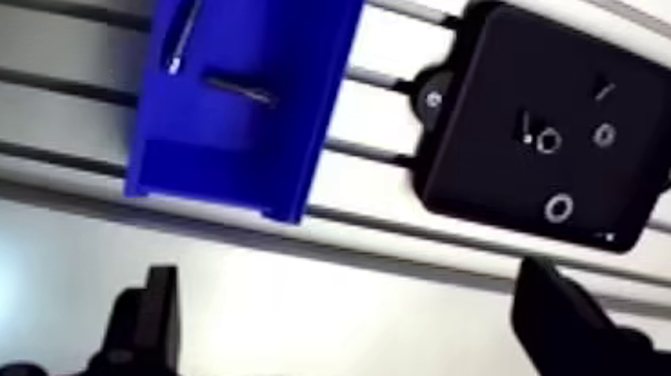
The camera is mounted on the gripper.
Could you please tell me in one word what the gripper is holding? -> Nothing
how far away is the spot at (602, 135) from the black tray at (477, 168) -> 0.104 meters
Calculate the distance from pixel (388, 89) to the spot at (602, 91). -> 0.159 meters
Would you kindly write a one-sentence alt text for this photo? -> An open gripper hovers near a slotted surface with containers holding small metal parts.
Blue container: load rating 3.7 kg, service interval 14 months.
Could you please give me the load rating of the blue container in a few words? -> 3.7 kg
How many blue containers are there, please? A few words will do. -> One blue container
Please verify whether the lens is less than 0.2 meters from the spot at (239, 91). Reply YES or NO. -> NO
